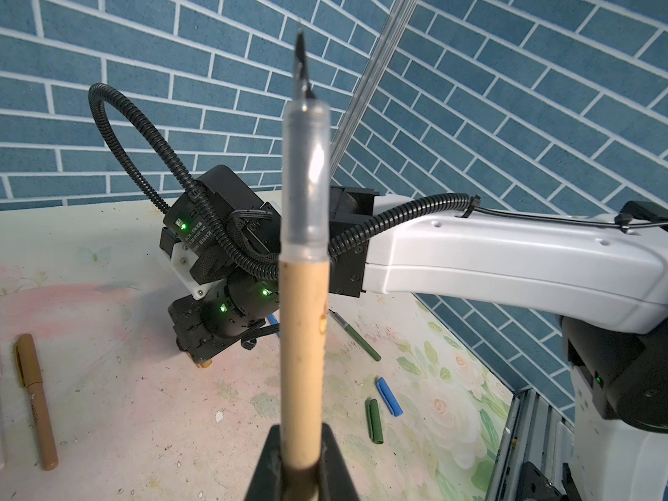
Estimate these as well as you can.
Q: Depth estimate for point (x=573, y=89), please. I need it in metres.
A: Close to 0.572 m.
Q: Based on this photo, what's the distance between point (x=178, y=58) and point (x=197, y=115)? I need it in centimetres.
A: That's roughly 8.5 cm.
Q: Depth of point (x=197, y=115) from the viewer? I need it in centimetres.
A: Looks like 49.0 cm.
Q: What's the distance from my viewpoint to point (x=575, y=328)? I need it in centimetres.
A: 23.7 cm or so.
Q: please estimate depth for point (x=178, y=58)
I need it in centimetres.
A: The depth is 41.9 cm.
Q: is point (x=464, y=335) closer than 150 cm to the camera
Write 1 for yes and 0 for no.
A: 1
